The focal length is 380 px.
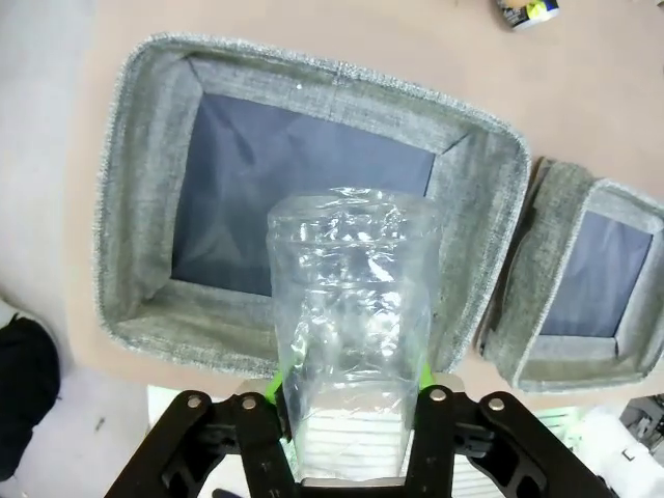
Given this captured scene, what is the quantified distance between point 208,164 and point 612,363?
55.6cm

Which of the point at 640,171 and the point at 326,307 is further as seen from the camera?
the point at 640,171

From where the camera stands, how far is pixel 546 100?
1.022ft

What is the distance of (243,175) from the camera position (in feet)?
0.972

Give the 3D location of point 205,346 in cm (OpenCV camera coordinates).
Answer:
(-10.0, 7.0, 27.3)

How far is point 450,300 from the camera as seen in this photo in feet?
1.023

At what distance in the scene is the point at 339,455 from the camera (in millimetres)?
114

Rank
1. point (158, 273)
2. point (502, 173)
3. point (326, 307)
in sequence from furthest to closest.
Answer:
1. point (158, 273)
2. point (502, 173)
3. point (326, 307)

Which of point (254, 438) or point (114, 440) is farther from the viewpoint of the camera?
point (114, 440)

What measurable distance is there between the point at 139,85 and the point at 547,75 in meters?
0.360

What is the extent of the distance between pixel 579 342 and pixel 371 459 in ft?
1.395

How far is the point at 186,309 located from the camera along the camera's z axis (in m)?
0.315

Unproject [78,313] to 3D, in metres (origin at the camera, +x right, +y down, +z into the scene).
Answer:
(-0.265, 0.061, 0.320)

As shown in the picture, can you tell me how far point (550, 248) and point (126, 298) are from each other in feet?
1.195

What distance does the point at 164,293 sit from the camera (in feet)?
1.025

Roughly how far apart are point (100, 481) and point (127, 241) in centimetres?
202.8

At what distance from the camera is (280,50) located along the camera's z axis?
0.639ft

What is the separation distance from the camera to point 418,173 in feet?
1.028

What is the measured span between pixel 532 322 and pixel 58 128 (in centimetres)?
136.8

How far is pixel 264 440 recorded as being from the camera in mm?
89

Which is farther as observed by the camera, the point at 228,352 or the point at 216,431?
the point at 228,352

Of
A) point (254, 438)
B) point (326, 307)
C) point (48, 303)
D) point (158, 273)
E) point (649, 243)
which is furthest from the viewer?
point (48, 303)

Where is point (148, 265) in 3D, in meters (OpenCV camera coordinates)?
(-0.163, 0.009, 0.300)
